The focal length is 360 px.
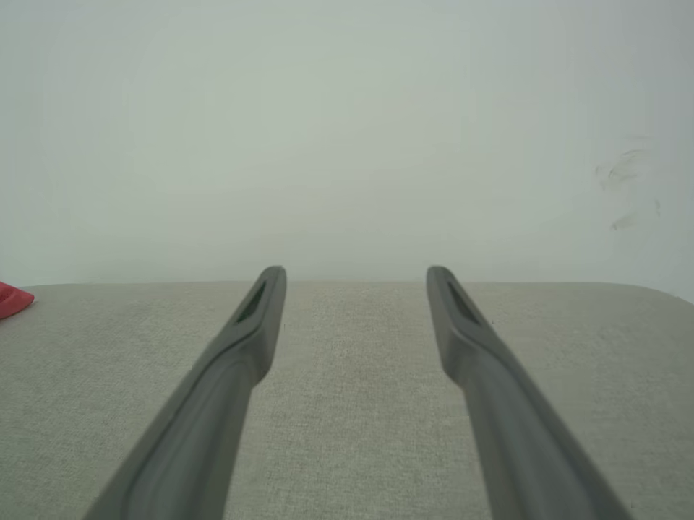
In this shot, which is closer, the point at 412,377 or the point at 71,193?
the point at 412,377

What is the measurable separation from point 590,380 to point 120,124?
806 millimetres

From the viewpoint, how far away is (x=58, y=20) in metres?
0.588

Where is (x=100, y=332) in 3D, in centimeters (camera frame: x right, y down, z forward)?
(-28.4, 8.4, 40.5)

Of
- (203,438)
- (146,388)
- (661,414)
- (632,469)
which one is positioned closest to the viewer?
(203,438)

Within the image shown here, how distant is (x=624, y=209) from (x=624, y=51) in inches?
9.81

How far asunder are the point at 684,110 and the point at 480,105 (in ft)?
1.040

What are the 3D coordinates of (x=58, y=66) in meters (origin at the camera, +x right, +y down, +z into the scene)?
(-0.524, -0.354, 0.620)

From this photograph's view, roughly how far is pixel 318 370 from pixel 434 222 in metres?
0.406

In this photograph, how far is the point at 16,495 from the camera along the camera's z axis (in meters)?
0.230

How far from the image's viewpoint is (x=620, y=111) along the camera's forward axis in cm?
52.8

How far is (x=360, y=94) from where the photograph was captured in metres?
0.572

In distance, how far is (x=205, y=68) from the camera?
589 millimetres

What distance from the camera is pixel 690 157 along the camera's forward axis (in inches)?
21.21

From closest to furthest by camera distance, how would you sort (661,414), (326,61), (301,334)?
(661,414) → (301,334) → (326,61)

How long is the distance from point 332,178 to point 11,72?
2.100 ft

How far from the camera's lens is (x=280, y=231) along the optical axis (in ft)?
2.253

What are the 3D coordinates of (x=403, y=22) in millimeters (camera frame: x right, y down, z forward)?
(87, -363, 524)

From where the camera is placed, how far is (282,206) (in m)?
0.666

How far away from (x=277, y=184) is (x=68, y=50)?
1.444 feet

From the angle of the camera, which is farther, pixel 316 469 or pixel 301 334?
pixel 301 334

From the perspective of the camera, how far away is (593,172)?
56.9 cm

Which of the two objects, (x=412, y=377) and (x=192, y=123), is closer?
(x=412, y=377)
